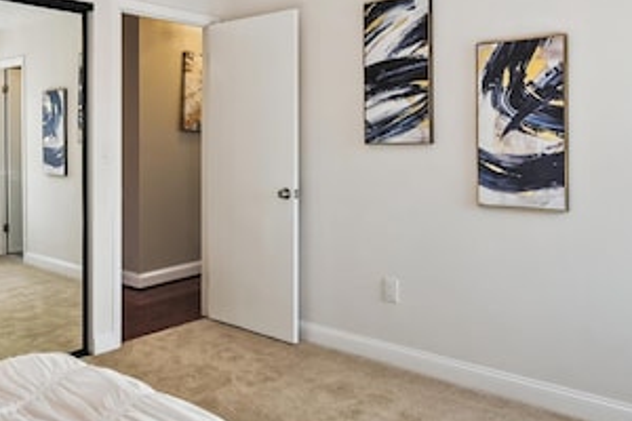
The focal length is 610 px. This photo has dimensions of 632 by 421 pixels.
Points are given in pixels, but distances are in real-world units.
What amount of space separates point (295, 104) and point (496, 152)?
1.23 meters

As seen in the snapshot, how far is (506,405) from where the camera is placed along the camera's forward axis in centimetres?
313

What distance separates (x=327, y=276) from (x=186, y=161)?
2.23 metres

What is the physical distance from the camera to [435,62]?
3.24 m

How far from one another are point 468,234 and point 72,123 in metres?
2.27

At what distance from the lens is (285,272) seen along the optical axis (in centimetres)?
384

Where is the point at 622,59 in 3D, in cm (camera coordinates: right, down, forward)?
(132, -67, 273)

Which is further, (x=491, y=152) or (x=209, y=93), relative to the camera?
(x=209, y=93)

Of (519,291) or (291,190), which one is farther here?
(291,190)

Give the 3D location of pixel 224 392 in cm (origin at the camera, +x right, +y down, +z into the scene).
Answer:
(-47, 88, 311)

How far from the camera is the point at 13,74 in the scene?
305 centimetres

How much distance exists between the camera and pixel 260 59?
12.5ft

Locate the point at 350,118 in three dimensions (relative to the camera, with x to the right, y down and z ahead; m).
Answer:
(0.19, -0.56, 3.59)

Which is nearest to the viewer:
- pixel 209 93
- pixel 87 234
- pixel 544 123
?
pixel 544 123

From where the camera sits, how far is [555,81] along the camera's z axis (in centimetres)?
287

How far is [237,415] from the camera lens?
9.40 ft

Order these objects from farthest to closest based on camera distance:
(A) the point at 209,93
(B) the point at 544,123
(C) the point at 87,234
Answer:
(A) the point at 209,93, (C) the point at 87,234, (B) the point at 544,123

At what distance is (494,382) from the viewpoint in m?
3.25

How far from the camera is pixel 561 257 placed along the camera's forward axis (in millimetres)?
2997

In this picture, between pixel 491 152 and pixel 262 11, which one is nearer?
pixel 491 152

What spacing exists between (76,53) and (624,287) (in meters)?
3.00

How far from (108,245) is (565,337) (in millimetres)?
2458

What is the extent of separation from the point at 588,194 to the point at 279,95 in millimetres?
1806
